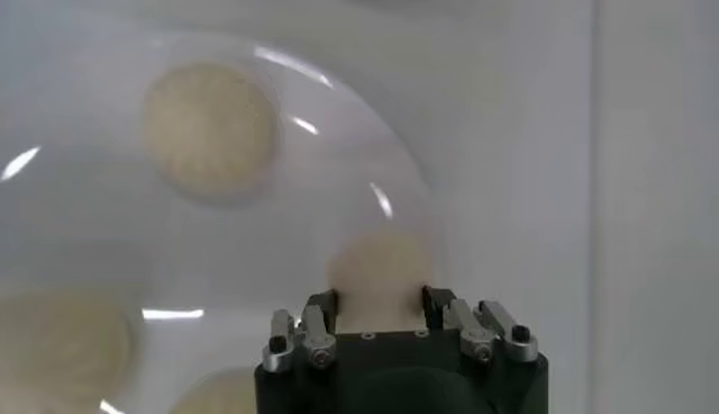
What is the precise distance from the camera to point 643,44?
0.395m

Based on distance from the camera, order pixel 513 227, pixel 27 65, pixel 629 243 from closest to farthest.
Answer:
pixel 27 65, pixel 513 227, pixel 629 243

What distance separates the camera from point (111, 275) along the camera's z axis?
229 mm

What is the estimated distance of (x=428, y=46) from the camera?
12.49 inches

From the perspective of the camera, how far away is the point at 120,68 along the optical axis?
22.8 cm

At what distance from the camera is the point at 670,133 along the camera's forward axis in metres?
0.397

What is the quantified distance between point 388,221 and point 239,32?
177mm

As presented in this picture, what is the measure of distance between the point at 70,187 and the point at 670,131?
21.51 inches

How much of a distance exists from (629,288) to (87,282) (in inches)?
17.84

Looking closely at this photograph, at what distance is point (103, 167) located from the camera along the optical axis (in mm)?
230

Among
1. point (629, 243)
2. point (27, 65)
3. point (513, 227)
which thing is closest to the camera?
point (27, 65)

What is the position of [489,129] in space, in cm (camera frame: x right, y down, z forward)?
(11.2, -7.5, 32.8)

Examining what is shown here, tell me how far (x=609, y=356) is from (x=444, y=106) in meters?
0.279

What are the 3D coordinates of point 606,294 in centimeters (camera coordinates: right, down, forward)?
(23.2, 7.6, 35.0)

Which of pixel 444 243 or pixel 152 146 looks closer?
pixel 152 146

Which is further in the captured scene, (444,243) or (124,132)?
(444,243)

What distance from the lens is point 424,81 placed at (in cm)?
31.3

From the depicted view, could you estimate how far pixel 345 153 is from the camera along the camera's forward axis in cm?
27.8

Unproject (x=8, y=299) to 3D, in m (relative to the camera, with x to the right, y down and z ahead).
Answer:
(-0.205, 0.049, 0.212)

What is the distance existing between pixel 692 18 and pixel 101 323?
645 millimetres

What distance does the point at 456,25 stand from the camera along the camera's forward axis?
1.077ft

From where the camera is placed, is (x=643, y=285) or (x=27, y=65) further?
(x=643, y=285)

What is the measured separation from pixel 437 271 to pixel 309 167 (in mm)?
132
